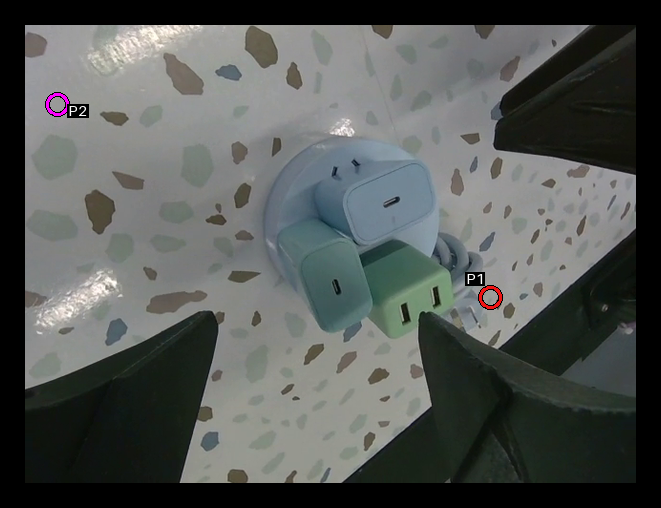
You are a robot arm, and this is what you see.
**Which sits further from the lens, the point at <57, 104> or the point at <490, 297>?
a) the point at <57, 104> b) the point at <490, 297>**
b

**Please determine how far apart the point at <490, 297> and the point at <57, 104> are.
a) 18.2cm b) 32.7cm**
b

